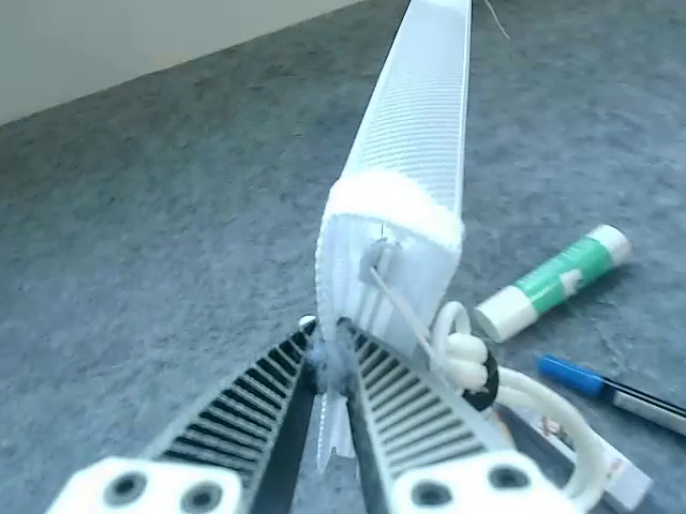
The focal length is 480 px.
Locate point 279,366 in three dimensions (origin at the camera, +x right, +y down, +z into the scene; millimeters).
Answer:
(-15, 26, 112)

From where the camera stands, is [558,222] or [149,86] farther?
[149,86]

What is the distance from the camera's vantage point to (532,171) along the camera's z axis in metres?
0.29

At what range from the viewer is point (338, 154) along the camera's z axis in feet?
1.10

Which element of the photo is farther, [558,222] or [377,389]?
[558,222]

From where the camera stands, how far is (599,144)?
292 millimetres

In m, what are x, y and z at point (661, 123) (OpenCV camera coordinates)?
(0.191, -0.079, 0.290)

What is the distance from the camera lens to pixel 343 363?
11.8 cm

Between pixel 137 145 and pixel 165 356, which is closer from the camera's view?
pixel 165 356

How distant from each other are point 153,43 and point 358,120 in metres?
0.22

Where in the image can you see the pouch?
[413,162]

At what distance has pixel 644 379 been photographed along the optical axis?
215 millimetres

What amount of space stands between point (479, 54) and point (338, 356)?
317 millimetres

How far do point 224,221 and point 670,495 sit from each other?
10.80 inches

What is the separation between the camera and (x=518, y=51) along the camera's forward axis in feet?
1.16

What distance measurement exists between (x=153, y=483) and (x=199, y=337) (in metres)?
0.21

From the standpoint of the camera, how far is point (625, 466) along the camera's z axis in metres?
0.19

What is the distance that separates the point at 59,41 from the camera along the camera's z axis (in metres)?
0.42
